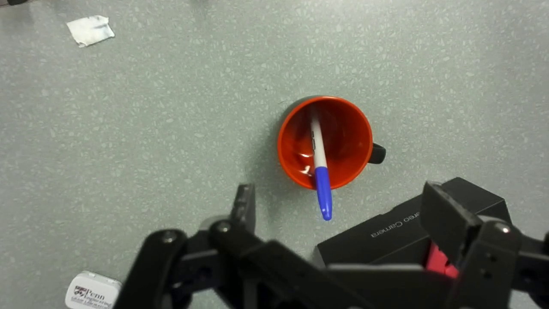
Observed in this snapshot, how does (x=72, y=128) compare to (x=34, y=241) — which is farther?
(x=34, y=241)

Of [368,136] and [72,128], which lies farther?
[72,128]

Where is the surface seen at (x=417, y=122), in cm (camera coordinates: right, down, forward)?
(17.5, -4.2, 38.7)

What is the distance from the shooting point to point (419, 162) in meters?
0.402

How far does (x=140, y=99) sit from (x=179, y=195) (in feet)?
0.401

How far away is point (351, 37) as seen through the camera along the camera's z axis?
0.355 metres

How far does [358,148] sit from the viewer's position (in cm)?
31.6

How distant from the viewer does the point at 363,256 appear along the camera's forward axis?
1.164 ft

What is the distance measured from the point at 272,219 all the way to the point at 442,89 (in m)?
0.262

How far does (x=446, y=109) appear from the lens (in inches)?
15.19

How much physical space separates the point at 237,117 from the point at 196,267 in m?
0.271

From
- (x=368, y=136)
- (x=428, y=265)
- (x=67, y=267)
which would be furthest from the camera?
(x=67, y=267)

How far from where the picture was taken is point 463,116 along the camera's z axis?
0.391m

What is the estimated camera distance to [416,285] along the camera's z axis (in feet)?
0.290

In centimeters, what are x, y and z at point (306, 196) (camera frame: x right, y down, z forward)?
(4.0, 5.2, 40.1)

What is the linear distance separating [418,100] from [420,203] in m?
0.128

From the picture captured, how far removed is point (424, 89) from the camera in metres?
0.377

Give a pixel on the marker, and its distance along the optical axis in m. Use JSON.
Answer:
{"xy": [320, 165], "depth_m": 0.303}
